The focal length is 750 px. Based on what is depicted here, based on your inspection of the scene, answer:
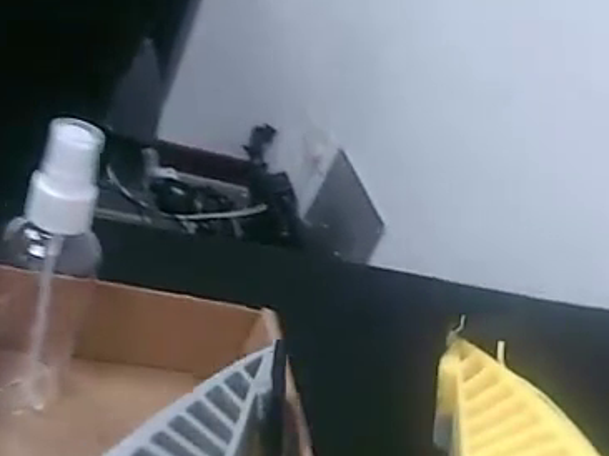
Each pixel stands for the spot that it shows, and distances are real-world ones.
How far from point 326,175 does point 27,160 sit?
0.889 m

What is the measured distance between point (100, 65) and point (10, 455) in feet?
1.185

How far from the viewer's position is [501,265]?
1.029m

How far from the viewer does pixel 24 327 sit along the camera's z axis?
329 mm

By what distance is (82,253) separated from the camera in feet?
1.028

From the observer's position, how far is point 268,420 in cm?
11.7

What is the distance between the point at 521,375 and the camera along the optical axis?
0.553m

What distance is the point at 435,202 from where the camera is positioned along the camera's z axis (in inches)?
46.37

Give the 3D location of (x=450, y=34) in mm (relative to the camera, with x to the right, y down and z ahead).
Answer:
(220, -293, 1127)

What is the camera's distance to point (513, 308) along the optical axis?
63.0 cm

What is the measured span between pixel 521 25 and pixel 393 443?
2.317 ft

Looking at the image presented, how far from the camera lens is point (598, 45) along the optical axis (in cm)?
86.0

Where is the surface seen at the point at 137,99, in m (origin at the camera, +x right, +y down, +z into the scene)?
(-0.179, -0.139, 0.827)

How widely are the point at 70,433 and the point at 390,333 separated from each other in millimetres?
241

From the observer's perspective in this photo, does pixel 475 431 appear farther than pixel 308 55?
No

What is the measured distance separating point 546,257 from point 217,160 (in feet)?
3.211

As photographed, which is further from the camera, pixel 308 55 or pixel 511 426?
pixel 308 55

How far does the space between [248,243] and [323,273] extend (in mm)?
59

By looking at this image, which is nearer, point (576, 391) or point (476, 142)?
point (576, 391)

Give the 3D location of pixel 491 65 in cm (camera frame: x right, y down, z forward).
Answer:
(26.1, -22.7, 103.7)

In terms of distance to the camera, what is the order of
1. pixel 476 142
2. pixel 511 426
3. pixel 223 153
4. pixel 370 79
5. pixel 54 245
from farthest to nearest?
pixel 223 153, pixel 370 79, pixel 476 142, pixel 54 245, pixel 511 426

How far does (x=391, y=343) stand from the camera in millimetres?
521

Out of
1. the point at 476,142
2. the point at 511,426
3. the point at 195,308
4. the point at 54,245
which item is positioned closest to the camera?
the point at 511,426
